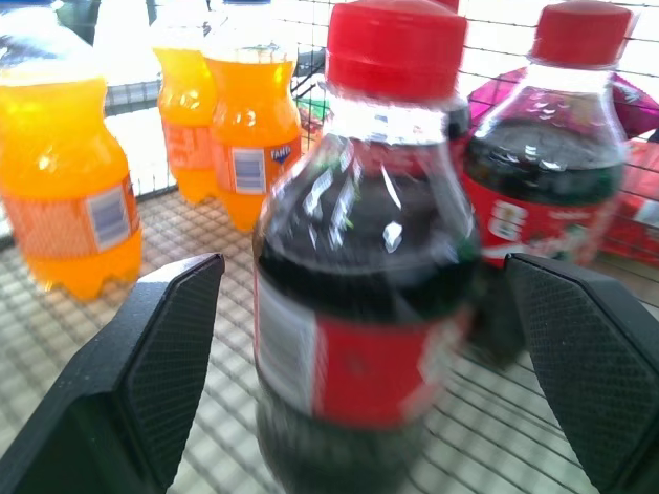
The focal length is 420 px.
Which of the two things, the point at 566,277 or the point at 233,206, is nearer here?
the point at 566,277

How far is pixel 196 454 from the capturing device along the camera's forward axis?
6.58 inches

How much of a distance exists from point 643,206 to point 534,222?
0.190m

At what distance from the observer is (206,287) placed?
91 millimetres

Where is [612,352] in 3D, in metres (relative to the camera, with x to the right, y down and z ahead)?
(0.045, 0.017, 0.065)

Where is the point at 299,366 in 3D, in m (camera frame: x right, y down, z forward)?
(-0.008, 0.030, 0.105)

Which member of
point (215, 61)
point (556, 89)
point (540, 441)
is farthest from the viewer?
point (215, 61)

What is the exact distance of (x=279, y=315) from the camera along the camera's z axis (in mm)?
102

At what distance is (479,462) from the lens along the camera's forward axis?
174 millimetres

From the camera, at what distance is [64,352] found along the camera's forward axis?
206 mm

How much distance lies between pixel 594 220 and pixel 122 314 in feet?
0.562

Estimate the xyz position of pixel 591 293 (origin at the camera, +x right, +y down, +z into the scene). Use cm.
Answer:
(4.6, 0.8, 7.3)

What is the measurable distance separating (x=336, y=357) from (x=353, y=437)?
32 mm

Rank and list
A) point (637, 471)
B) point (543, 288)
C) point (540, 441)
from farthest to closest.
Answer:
point (540, 441) → point (543, 288) → point (637, 471)

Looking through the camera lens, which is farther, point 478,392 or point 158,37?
point 158,37

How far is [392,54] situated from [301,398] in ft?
0.281

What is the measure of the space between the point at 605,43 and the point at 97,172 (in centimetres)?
22.6

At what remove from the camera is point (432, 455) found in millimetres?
174

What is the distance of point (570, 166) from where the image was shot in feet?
0.508

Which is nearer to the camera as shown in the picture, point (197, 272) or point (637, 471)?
point (637, 471)

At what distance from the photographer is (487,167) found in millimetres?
164

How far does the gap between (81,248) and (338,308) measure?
0.602 ft

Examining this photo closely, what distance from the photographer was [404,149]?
95 mm
